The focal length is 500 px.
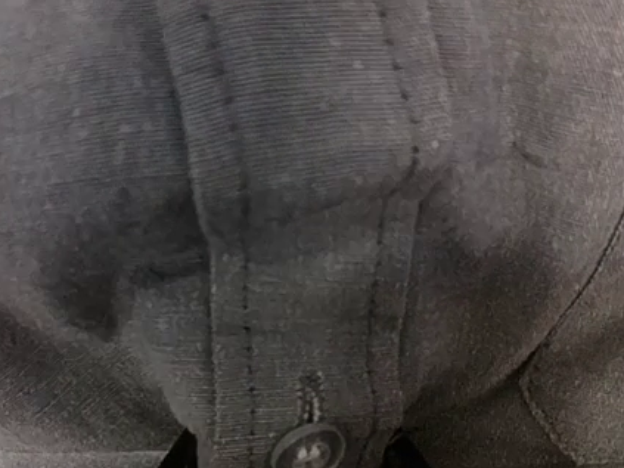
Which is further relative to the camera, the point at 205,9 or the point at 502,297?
the point at 502,297

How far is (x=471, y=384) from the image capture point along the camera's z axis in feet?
0.288

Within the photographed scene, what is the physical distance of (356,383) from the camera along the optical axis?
65mm

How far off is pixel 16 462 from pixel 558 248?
0.425ft

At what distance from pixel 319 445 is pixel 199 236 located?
32 mm

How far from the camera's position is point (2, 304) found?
6.7 cm

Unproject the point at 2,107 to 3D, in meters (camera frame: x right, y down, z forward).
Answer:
(-0.041, -0.016, 0.056)

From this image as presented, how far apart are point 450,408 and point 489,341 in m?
0.018

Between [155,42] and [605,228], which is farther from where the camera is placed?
[605,228]

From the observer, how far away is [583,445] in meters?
0.090

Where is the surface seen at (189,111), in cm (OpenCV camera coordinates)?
(-1.4, -1.4, 5.4)

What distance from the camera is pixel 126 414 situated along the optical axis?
81mm

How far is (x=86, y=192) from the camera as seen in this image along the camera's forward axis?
0.057 m

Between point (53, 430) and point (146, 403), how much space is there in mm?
25

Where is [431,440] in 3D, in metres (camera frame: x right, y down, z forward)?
(0.024, 0.041, 0.092)

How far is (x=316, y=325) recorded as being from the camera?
6.1cm

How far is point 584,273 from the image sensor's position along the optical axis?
0.260 feet

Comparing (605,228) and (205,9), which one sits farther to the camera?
(605,228)

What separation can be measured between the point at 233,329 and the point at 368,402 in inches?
0.85

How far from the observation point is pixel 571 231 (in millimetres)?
75
